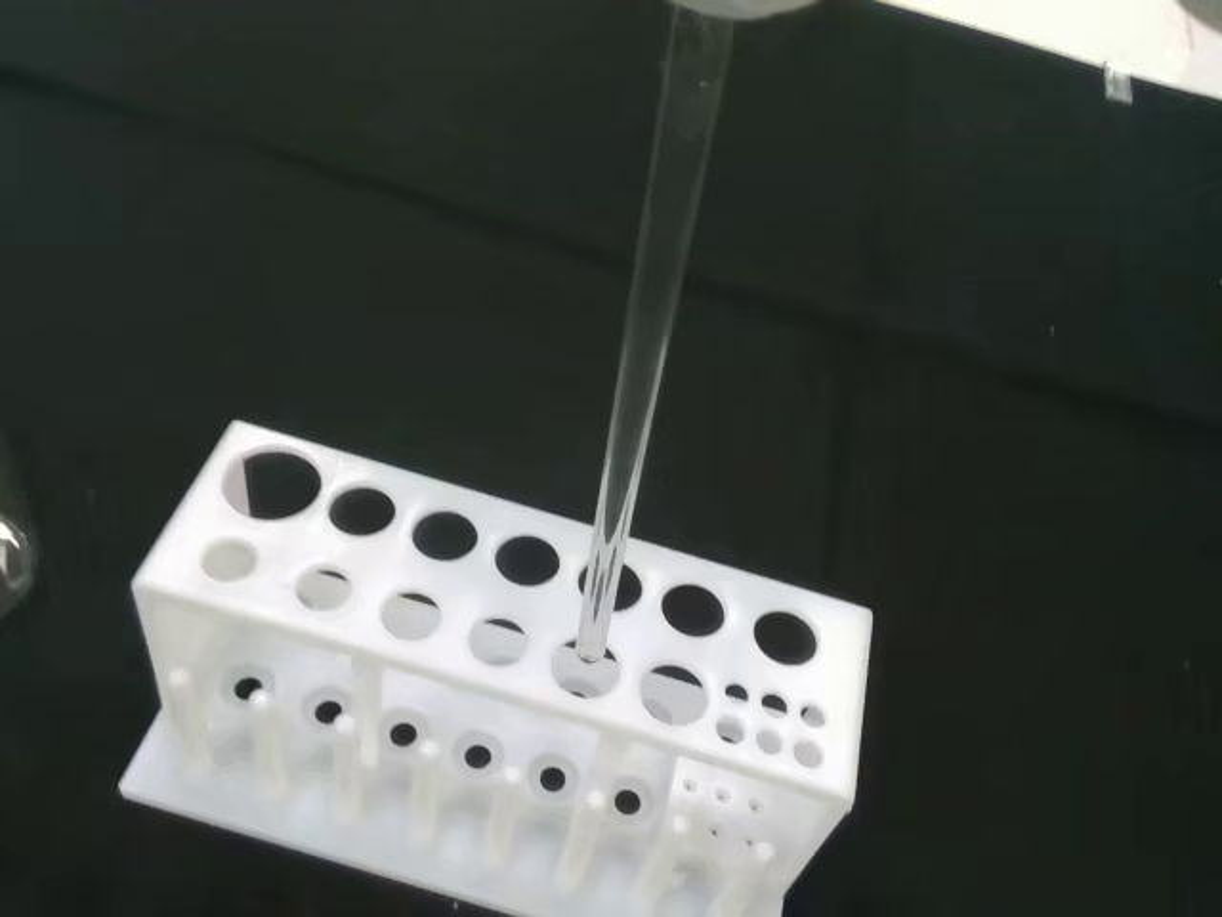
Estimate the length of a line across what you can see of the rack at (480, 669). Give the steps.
True span ~ 22.7 cm
Edges: (134, 595), (849, 810)
Span in pixels = sqrt((849 - 134)**2 + (810 - 595)**2) = 747 px
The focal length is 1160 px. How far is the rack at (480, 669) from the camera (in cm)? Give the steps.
Distance from the camera = focal length * true span / span in pixels = 1160 * 22.7 / 747 = 35.3 cm
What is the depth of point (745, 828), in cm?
41.2
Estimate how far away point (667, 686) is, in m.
0.447
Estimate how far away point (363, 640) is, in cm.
35.3
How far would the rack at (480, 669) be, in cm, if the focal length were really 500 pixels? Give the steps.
Distance from the camera = focal length * true span / span in pixels = 500 * 22.7 / 747 = 15.2 cm
